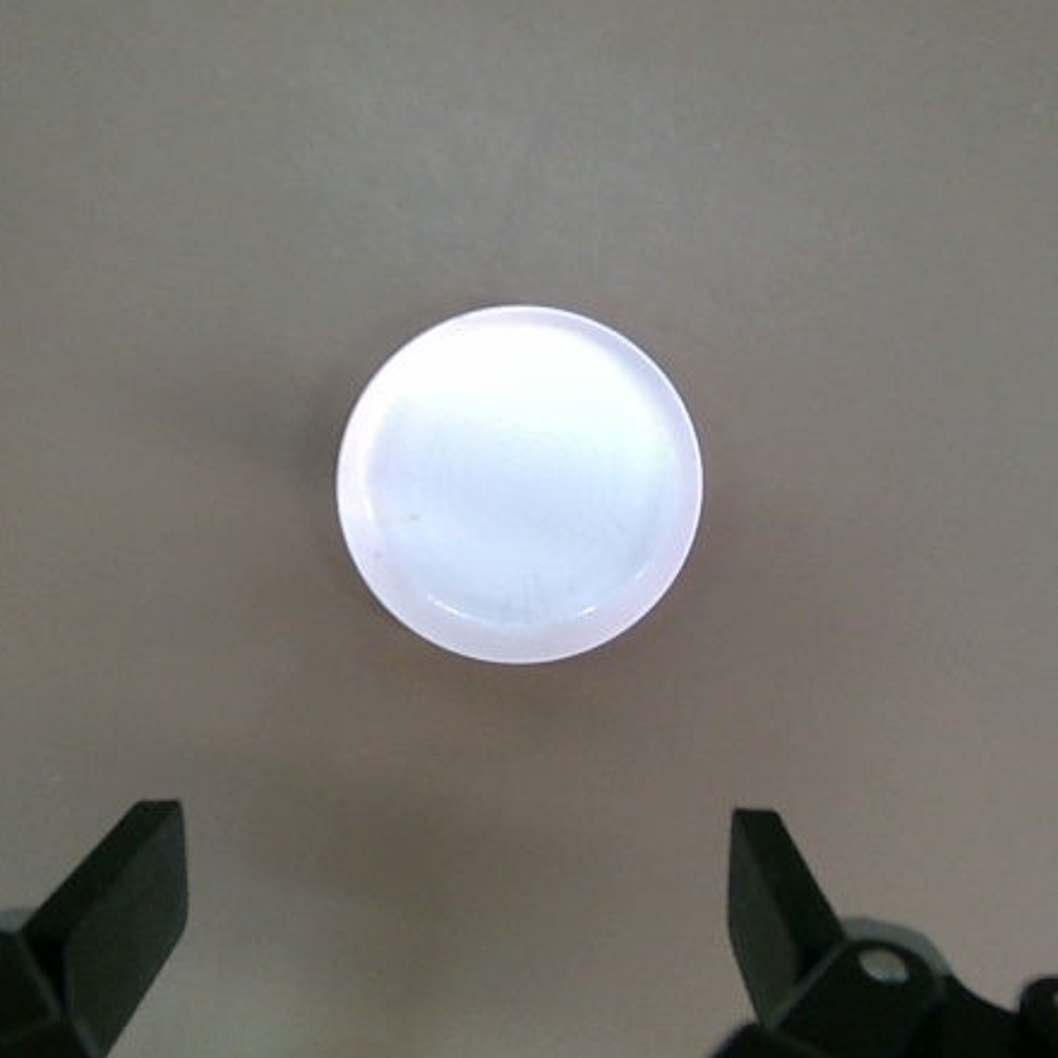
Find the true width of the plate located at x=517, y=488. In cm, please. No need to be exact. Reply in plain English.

19 cm

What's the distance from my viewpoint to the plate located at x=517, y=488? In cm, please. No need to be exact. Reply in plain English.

49 cm.

